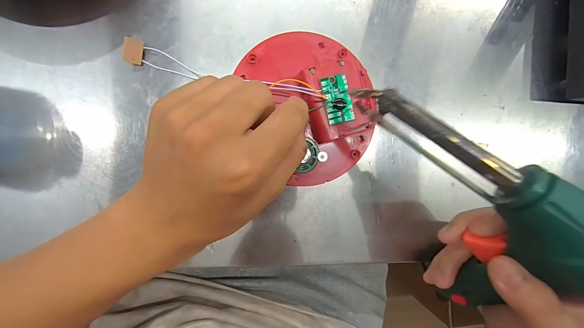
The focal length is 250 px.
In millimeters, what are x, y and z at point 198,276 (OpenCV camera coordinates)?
(-117, 141, 318)

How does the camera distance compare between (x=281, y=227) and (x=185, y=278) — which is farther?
(x=281, y=227)

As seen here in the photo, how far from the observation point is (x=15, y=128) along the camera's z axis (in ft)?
0.834

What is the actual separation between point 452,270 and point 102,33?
37.4 cm

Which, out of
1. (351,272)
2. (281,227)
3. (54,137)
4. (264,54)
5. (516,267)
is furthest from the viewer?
(281,227)

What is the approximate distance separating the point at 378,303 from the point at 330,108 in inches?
14.57

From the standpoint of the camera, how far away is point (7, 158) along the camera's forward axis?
251 millimetres

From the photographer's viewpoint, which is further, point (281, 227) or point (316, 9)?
point (281, 227)

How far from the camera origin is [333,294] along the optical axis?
0.356m

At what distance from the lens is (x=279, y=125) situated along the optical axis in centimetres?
13.5

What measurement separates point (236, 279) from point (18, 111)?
0.950 ft

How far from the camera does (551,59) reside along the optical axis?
0.854 feet

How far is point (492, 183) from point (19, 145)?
1.349ft

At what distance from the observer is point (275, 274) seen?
1.118ft

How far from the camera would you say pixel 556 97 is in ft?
0.832

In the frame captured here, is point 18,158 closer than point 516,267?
No

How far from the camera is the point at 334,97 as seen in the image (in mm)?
193

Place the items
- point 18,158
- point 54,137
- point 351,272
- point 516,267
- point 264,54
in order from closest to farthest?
1. point 516,267
2. point 264,54
3. point 18,158
4. point 54,137
5. point 351,272

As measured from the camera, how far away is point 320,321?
0.340 meters

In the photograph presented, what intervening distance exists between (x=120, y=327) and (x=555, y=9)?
56.0 centimetres

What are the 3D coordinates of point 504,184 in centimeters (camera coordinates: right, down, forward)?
(11.2, 1.1, 13.5)

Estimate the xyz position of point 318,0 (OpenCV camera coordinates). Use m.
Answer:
(0.022, -0.138, 0.214)
